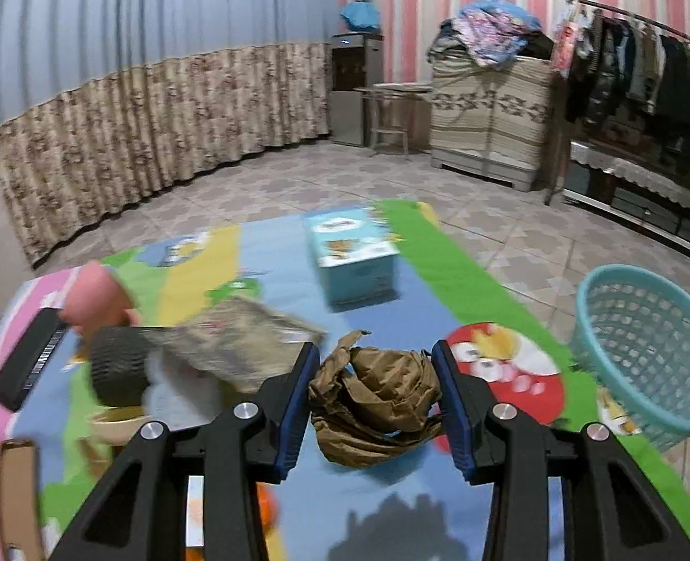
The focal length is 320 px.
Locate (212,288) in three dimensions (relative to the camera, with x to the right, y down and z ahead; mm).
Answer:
(-149, 9, 343)

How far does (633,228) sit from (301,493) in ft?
7.34

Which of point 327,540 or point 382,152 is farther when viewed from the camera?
point 382,152

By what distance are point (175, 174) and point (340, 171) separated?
123.3 centimetres

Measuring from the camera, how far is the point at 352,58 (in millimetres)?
2282

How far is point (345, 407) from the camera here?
3.75 inches

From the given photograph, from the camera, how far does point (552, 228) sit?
1411 millimetres

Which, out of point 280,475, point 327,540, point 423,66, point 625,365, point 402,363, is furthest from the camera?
point 423,66

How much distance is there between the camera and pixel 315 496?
0.17 meters

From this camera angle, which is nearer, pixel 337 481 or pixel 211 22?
pixel 337 481

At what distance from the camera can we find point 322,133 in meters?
2.85

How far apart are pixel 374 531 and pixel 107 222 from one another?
238.2 centimetres

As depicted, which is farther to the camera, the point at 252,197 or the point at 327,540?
the point at 252,197

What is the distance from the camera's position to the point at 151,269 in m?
0.38

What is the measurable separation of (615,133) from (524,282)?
5.160 feet

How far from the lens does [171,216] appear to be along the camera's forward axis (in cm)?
172.7

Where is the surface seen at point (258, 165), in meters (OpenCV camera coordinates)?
(-0.688, -0.889, 2.365)

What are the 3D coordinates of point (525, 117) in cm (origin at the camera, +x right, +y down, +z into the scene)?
(105.3, -97.0, 152.4)

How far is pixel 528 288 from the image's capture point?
1051 millimetres

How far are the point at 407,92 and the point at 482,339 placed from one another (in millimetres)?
2496

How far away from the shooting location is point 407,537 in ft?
0.47

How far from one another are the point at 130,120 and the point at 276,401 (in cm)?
232.4

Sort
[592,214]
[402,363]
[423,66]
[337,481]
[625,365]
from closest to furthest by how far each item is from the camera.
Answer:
[402,363] → [337,481] → [625,365] → [592,214] → [423,66]
